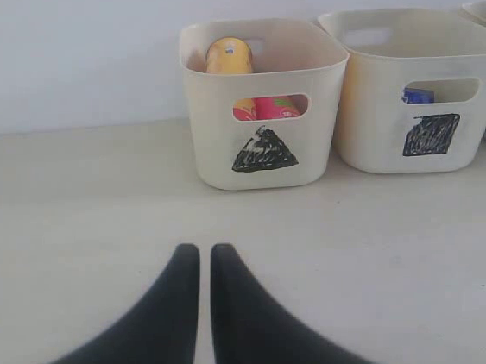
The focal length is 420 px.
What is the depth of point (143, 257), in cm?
42.1
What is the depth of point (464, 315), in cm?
33.8
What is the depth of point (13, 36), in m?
0.62
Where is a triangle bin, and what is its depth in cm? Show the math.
Pixel: (218, 152)
Edge pixels: (188, 109), (339, 98)
Size in pixels = sqrt((339 - 188)**2 + (109 - 98)**2) = 151 px
Actual size ~ 16.1 cm
Depth = focal length * actual size / size in pixels = 420 * 16.1 / 151 = 44.8 cm
